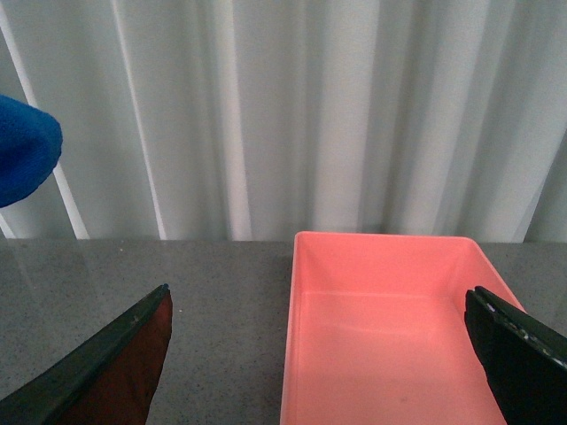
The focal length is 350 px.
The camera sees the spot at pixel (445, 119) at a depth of 0.530 meters.
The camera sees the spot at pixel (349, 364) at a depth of 0.425 meters.
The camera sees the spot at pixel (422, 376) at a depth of 0.411 meters.
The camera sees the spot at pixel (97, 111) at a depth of 0.580 meters.
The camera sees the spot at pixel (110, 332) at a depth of 0.077 meters.
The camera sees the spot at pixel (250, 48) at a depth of 0.506 meters.
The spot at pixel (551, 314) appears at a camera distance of 0.498 meters.
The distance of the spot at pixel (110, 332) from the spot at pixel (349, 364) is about 0.398 meters.
